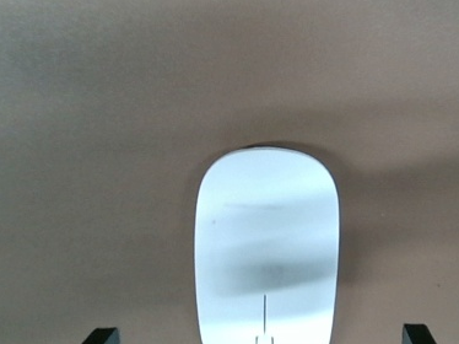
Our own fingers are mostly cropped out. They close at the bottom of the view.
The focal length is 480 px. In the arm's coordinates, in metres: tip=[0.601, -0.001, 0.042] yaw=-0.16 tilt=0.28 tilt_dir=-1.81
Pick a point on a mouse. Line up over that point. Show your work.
Mouse: pixel (266, 218)
Where the gripper would land: (269, 276)
Offset right in the picture ≈ 0.000 m
Offset up in the picture ≈ 0.025 m
Picture right, in the arm's axes = (cos(yaw), sin(yaw)) = (cos(-0.16), sin(-0.16)) = (0.987, -0.159)
Picture up, in the arm's axes = (-sin(yaw), cos(yaw)) = (0.159, 0.987)
Move = offset right × picture right + offset up × picture up = 0.000 × (0.987, -0.159) + 0.025 × (0.159, 0.987) = (0.004, 0.025) m
Goal = tip + move = (0.601, -0.001) + (0.004, 0.025) = (0.605, 0.024) m
Length of the move = √(0.004² + 0.025²) = 0.025 m
Already lined up (within 0.02 m)? 0.025 ≥ 0.02, so no
